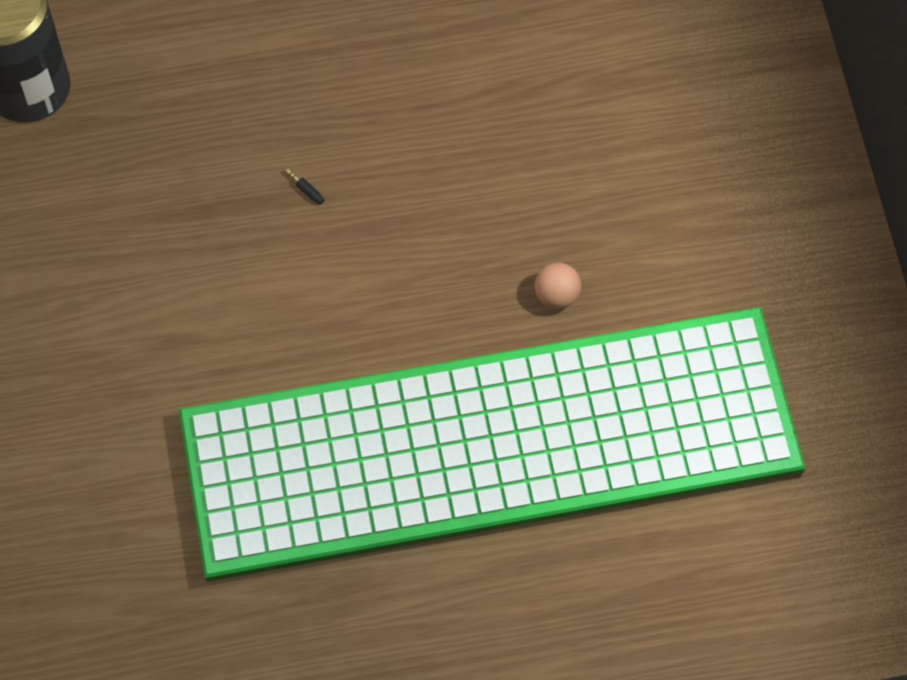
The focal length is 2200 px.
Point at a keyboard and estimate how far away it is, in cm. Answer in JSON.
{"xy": [487, 443], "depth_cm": 157.9}
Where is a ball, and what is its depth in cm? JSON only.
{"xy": [558, 285], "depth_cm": 161.2}
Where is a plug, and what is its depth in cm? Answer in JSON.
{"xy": [307, 188], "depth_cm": 167.1}
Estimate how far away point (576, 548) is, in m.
1.565
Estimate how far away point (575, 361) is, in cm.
160.5
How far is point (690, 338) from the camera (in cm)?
161.3
